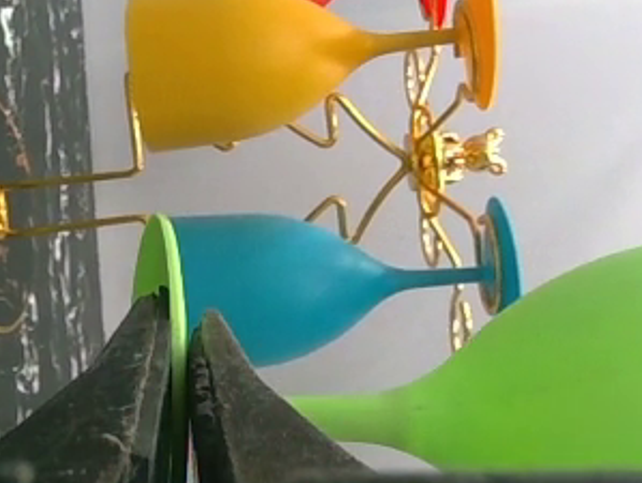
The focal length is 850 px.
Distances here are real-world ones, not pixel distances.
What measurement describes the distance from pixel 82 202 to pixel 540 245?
1.497 feet

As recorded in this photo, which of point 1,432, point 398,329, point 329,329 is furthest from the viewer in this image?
point 398,329

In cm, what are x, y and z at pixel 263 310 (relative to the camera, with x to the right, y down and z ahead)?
(-2.8, 3.2, 39.7)

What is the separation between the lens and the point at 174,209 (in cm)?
88.6

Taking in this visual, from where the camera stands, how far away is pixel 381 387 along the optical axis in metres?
0.871

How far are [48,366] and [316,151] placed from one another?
0.370m

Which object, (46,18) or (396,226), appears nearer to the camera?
(46,18)

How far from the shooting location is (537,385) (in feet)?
0.541

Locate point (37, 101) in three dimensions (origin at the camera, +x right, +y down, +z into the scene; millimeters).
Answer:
(-239, -118, 683)

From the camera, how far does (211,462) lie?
0.267 feet

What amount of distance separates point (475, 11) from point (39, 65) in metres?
0.439

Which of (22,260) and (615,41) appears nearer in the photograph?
(22,260)

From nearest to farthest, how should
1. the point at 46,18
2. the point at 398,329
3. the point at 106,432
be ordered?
the point at 106,432 < the point at 46,18 < the point at 398,329

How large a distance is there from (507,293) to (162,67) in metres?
0.189

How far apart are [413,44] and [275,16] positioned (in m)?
0.069

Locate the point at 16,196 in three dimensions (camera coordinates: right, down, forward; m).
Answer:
(-0.208, -0.031, 0.555)

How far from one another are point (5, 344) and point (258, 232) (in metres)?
0.258

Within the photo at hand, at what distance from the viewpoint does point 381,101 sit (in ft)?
2.936

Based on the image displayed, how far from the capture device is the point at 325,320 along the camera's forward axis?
0.408 meters

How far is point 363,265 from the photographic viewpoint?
42.0 centimetres

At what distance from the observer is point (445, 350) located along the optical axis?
87.1cm

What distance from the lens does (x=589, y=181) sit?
2.910 ft

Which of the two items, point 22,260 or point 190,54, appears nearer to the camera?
point 190,54
